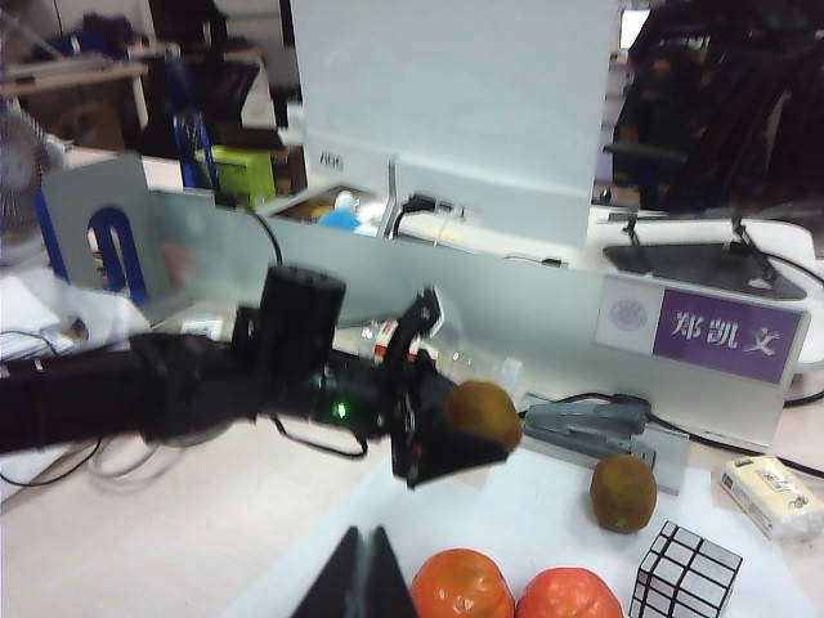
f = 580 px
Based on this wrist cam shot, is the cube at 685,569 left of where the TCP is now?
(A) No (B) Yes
(A)
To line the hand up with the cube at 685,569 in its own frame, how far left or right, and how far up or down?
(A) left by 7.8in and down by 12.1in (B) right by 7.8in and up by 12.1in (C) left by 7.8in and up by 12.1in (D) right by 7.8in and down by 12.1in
(D)
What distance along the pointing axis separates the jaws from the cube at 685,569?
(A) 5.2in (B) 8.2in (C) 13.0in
(B)
